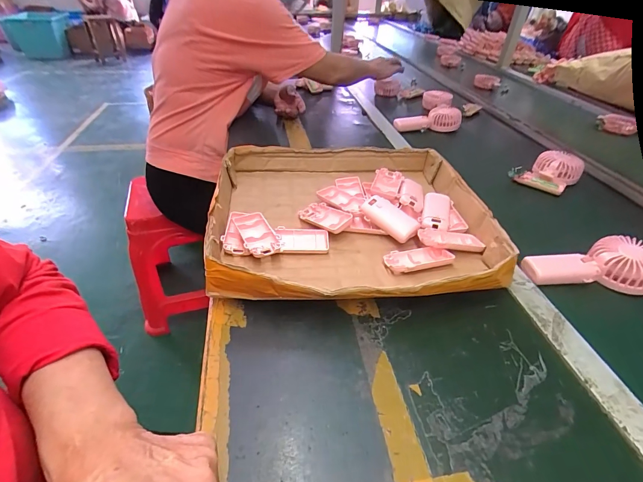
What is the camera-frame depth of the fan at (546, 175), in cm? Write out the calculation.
Opposite edges: (508, 175), (584, 164)
Actual size parallel to the image plane ≈ 15.9 cm
Size in pixels = √((584 - 508)² + (175 - 164)²) = 77 px
Focal length ≈ 340 px
Depth = focal length × actual size / size in pixels = 340 × 15.9 / 77 = 70.2 cm
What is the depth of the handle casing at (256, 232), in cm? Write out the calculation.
Opposite edges: (248, 213), (267, 256)
Actual size parallel to the image plane ≈ 7.0 cm
Size in pixels = √((267 - 248)² + (256 - 213)²) = 47 px
Depth = focal length × actual size / size in pixels = 340 × 7.0 / 47 = 50.6 cm
